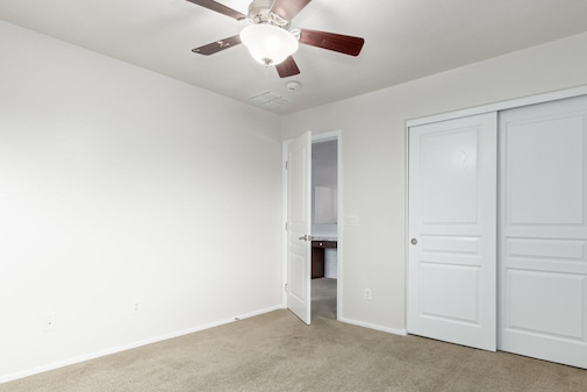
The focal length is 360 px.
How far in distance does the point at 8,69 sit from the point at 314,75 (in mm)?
2330

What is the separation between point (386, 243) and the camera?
3.67 meters

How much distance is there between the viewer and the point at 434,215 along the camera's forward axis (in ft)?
11.1

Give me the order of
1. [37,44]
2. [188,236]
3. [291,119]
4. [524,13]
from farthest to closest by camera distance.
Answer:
[291,119]
[188,236]
[37,44]
[524,13]

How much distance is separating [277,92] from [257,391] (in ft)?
9.36

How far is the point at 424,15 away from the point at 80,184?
285cm

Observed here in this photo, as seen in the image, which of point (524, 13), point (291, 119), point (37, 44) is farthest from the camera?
point (291, 119)

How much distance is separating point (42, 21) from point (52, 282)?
1864 mm

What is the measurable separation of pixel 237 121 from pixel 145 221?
155 centimetres

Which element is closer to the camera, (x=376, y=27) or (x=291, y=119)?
(x=376, y=27)

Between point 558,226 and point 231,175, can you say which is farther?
point 231,175

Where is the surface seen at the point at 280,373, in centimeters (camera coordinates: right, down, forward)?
(-9, 130, 261)

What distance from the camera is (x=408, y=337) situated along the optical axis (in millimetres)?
3386

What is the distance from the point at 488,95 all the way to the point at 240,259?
2966 mm

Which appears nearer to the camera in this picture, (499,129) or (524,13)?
(524,13)

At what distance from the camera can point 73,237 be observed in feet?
9.60

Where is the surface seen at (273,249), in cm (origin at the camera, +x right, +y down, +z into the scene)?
(-24, 68, 456)

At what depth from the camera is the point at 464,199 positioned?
10.5 feet

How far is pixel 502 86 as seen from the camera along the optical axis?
3.01 meters

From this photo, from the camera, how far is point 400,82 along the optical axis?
11.8ft

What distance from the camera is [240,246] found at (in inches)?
164

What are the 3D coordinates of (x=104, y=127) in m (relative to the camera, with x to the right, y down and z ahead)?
(-1.58, -0.57, 3.15)

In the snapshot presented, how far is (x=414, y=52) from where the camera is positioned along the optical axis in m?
2.99
